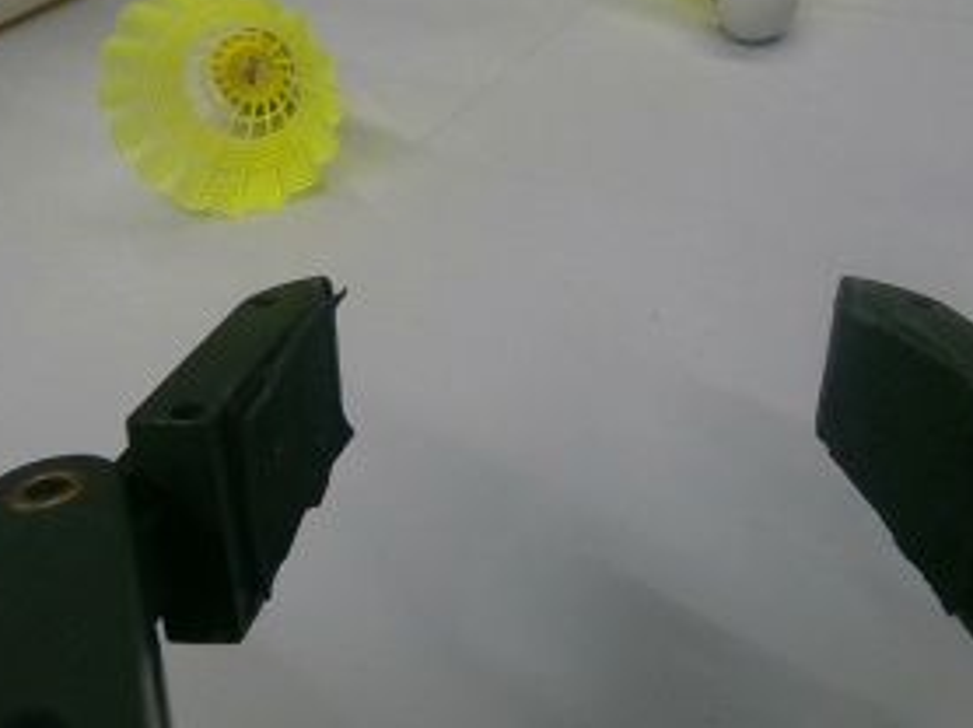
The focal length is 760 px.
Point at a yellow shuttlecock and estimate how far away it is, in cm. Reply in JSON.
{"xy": [218, 99], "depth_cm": 24.1}
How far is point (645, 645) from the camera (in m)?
0.121
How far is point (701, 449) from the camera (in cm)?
14.6
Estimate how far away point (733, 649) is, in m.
0.119
